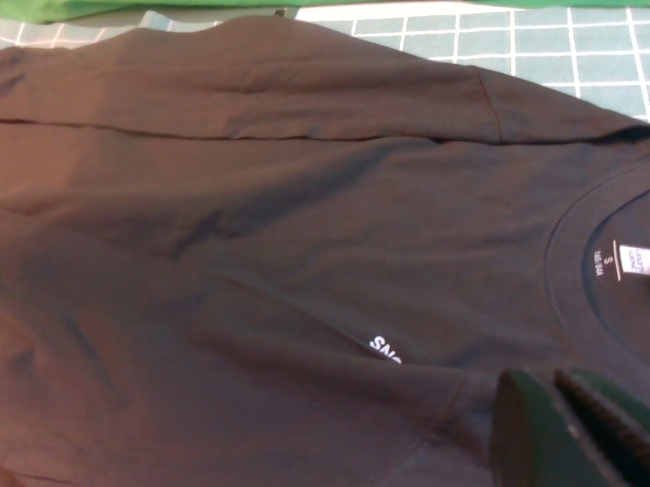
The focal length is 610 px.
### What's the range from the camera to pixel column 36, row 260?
33.2 cm from the camera.

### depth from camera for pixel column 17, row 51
43.9 cm.

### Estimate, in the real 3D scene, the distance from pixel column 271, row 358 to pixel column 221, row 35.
About 23.5 cm apart.

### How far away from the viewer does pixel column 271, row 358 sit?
Pixel column 271, row 358 sits about 28.6 cm away.

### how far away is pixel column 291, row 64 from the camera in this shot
Pixel column 291, row 64 sits about 38.3 cm away.

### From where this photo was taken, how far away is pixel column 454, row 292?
Pixel column 454, row 292 sits about 29.6 cm away.

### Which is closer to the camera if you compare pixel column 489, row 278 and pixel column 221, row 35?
Pixel column 489, row 278, I think.

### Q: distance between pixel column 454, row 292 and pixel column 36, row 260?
Close to 22.1 cm.

